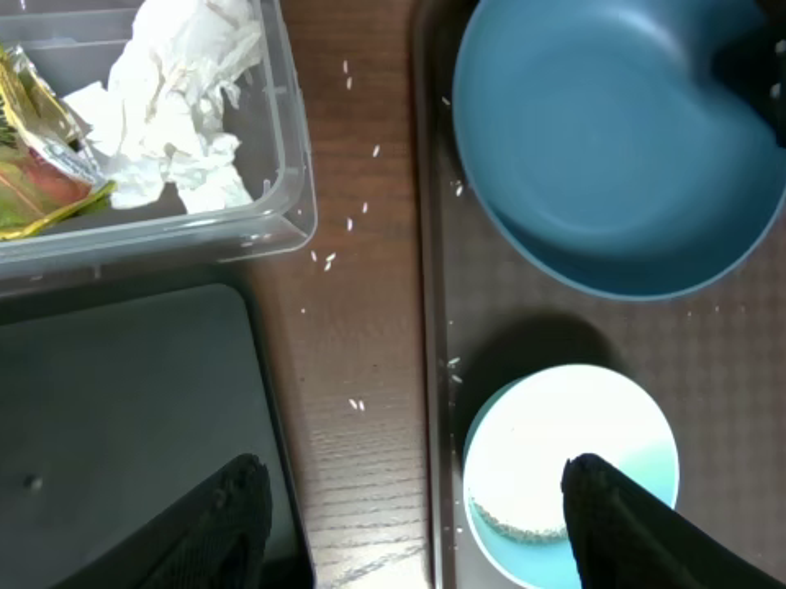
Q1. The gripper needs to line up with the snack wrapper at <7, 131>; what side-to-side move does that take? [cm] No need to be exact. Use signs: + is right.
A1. -19

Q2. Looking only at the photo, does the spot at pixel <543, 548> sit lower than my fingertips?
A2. yes

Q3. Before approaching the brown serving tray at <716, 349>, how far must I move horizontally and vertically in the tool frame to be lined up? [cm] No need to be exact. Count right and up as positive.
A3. 20, -11

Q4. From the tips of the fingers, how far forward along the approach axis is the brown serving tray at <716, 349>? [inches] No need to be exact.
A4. 9

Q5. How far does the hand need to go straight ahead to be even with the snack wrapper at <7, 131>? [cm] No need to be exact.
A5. 19

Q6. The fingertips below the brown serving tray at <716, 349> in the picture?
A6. yes

